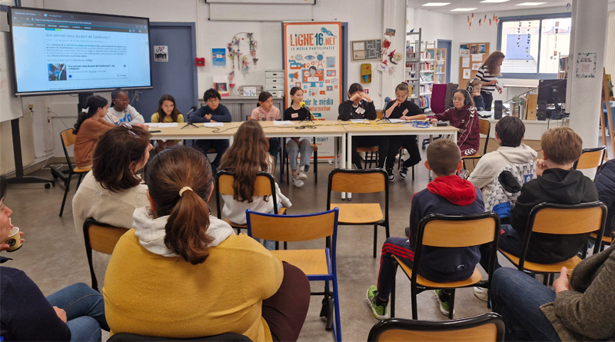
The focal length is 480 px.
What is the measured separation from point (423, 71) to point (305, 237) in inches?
370

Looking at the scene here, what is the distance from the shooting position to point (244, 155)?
3.12m

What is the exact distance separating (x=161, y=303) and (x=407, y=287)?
6.81 ft

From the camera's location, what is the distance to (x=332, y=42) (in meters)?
6.74

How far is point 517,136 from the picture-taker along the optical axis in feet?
10.4

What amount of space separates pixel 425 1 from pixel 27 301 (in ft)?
33.3

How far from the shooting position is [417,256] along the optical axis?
7.14ft

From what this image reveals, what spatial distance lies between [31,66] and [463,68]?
10.9 m

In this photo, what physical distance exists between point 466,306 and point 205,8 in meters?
5.52

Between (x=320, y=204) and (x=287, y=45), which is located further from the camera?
(x=287, y=45)

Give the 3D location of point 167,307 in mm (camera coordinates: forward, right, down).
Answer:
(1233, -364, 355)

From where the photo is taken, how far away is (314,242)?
378 cm

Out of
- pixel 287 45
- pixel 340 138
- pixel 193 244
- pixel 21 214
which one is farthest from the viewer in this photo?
pixel 287 45

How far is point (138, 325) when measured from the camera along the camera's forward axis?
126cm

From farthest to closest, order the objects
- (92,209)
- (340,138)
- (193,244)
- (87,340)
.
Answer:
(340,138) → (92,209) → (87,340) → (193,244)

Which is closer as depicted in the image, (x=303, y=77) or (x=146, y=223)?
(x=146, y=223)

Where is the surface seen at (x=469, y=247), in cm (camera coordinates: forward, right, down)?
(223, 76, 36)

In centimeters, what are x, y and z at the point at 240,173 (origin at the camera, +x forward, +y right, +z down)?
(301, -43, 1)

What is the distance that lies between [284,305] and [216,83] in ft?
18.6

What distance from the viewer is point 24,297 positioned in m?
1.32

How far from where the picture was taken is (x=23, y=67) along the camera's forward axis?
5.34 meters

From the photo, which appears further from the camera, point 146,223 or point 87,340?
point 87,340

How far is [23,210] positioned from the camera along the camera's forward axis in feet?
15.4
